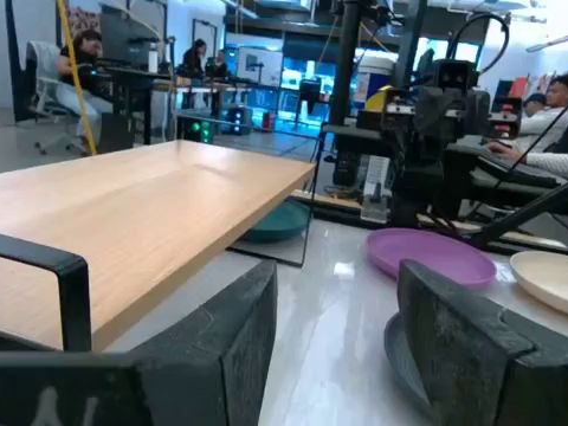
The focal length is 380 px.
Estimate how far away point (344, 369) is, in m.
0.36
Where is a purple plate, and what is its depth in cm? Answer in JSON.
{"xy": [449, 256], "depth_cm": 62.1}
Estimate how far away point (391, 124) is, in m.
0.55
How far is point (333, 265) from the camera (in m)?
0.56
